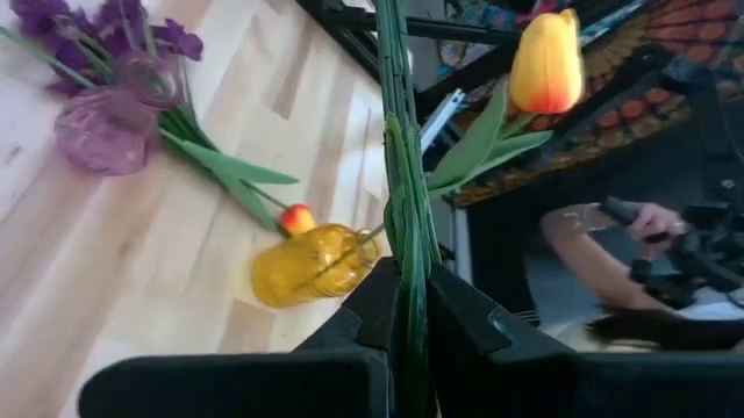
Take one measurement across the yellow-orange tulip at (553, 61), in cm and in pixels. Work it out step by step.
Real size: about 2.9 cm
Edge pixels: (514, 61), (581, 61)
Size in the image = 581 - 514 = 67 px
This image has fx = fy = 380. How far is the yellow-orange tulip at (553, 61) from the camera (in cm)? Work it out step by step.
Depth = focal length * real size / size in the image = 380 * 2.9 / 67 = 16.4 cm
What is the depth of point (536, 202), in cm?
220.1
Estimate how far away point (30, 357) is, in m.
0.227
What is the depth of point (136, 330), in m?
0.273
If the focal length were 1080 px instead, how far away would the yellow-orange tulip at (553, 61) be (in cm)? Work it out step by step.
Depth = focal length * real size / size in the image = 1080 * 2.9 / 67 = 46.7 cm
